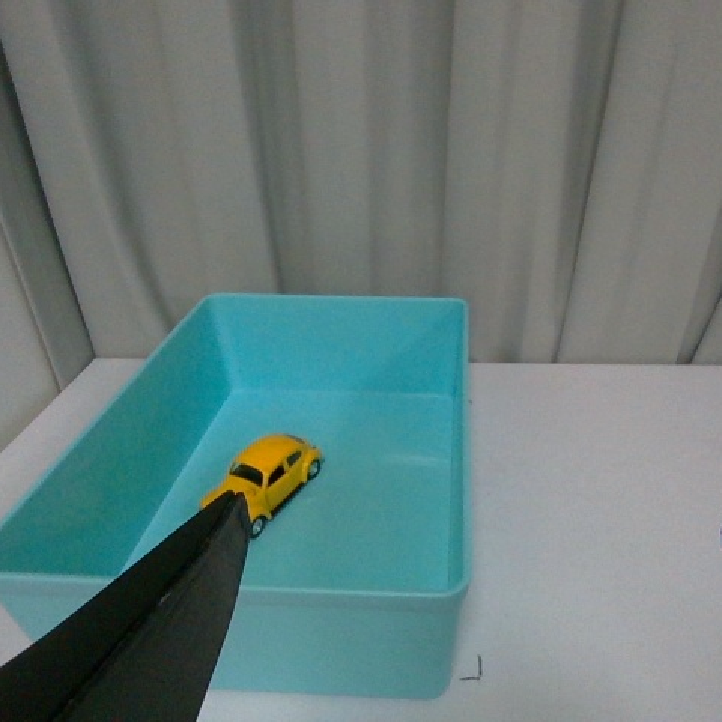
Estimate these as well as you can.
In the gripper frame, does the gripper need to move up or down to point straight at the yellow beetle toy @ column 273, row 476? Go down.
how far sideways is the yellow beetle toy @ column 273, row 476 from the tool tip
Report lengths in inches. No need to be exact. 5in to the left, more or less.
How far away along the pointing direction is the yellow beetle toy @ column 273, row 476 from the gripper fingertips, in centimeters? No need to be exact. Looks like 25cm.
